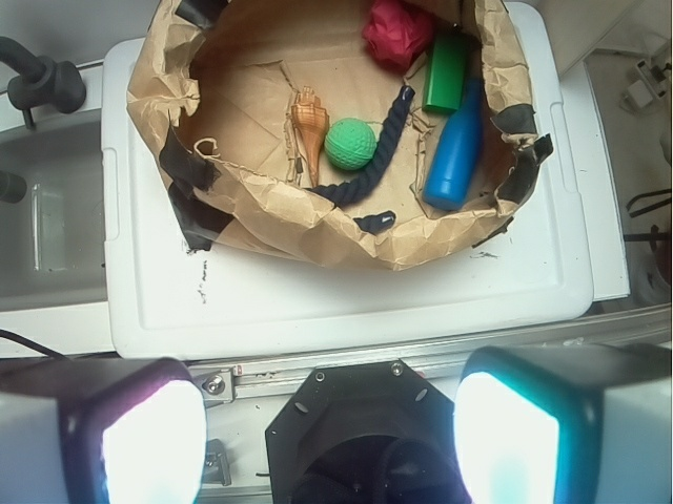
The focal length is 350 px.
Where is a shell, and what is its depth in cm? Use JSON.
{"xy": [306, 123], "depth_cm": 26.8}
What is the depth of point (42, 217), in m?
0.317
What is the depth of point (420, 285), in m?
0.286
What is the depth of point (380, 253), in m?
0.177
